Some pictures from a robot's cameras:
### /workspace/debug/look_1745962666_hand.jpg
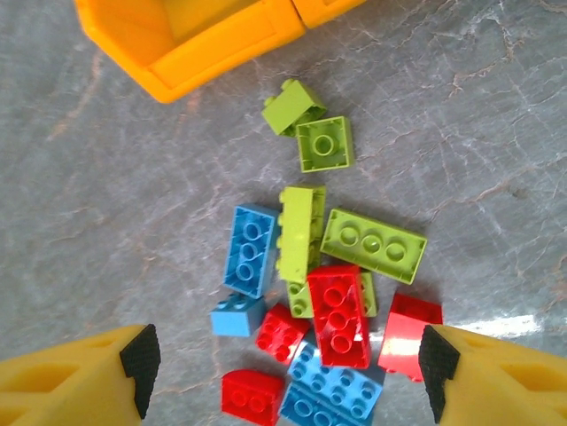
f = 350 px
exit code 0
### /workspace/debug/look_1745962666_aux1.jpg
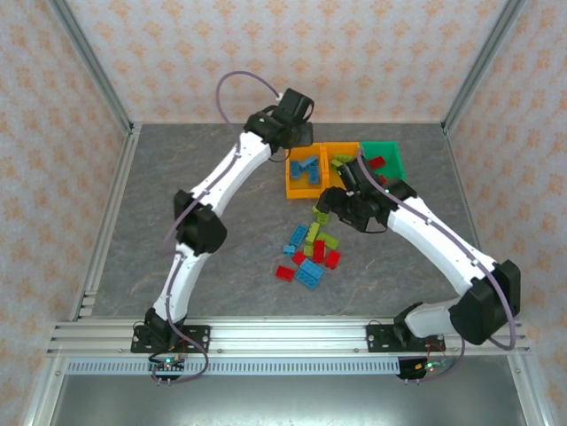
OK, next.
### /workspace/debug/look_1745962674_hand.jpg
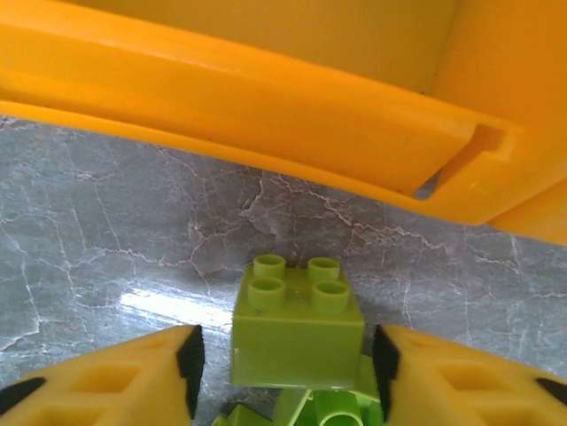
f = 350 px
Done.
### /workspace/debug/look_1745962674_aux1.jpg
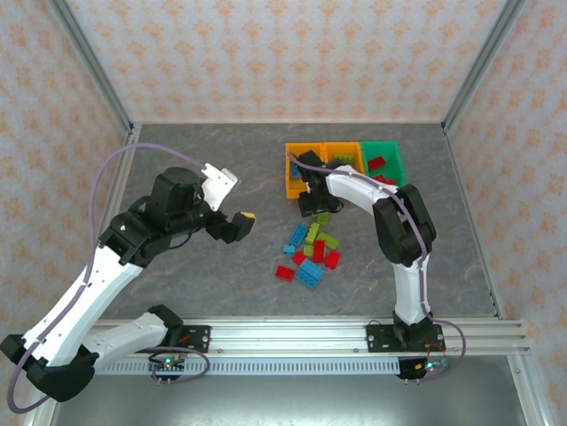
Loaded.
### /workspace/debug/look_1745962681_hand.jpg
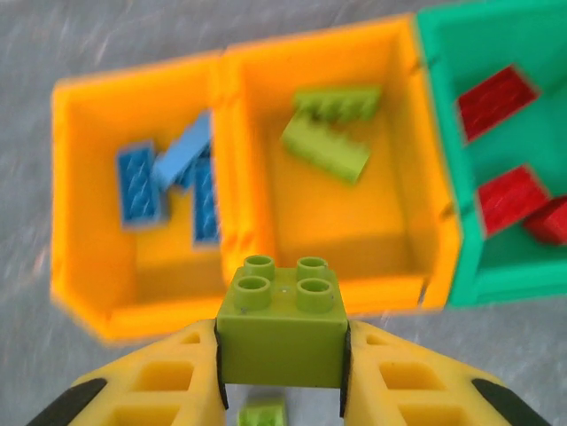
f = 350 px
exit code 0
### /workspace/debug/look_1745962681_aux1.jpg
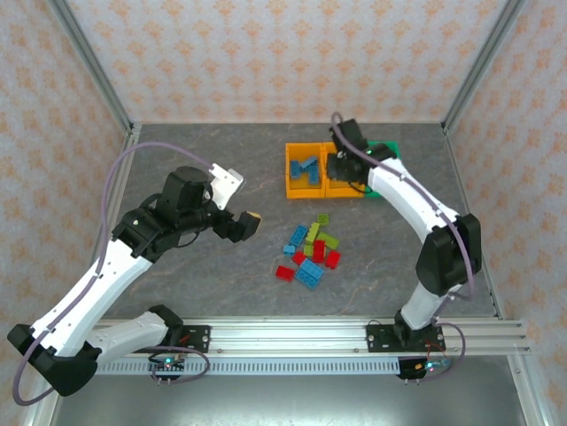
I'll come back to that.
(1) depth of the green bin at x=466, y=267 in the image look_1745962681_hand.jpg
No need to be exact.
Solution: Roughly 197 mm
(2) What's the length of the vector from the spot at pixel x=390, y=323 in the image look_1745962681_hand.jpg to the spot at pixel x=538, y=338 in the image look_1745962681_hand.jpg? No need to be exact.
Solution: Roughly 101 mm
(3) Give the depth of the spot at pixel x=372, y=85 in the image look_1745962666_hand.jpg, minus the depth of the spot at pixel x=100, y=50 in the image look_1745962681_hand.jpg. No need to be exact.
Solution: -103 mm
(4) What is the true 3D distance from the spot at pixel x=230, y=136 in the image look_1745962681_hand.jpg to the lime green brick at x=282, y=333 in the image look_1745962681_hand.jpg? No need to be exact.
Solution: Roughly 152 mm
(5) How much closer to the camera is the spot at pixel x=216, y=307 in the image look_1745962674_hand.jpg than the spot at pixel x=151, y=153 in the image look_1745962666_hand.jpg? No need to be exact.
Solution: 190 mm
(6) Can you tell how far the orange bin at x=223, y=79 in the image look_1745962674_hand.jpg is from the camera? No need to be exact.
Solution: Roughly 55 mm
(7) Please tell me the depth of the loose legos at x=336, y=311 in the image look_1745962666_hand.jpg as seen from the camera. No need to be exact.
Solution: Roughly 226 mm
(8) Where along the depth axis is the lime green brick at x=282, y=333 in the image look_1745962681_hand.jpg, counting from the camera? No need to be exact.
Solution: Roughly 83 mm
